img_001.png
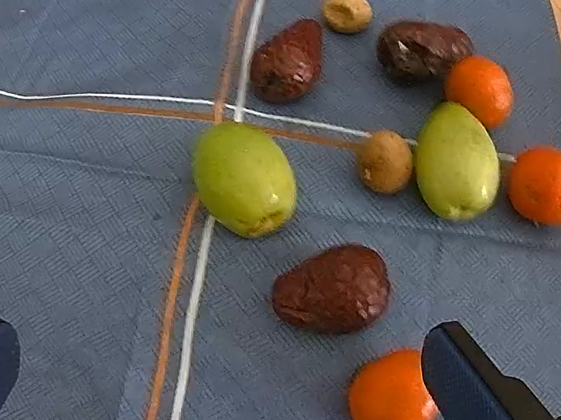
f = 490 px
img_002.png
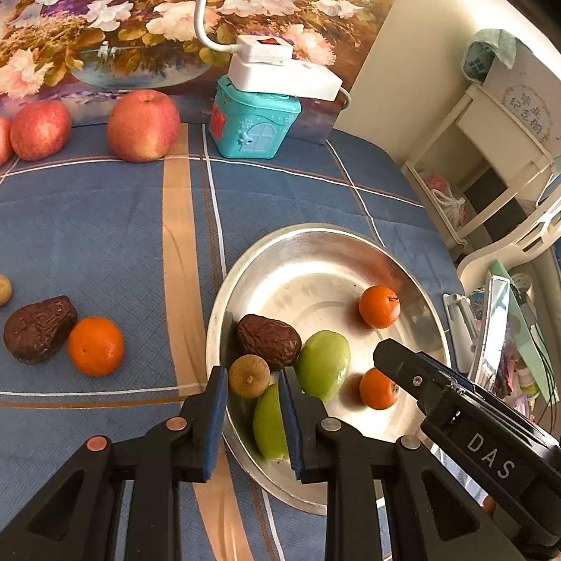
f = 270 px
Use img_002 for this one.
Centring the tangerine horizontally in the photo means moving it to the right.
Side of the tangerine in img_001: right.
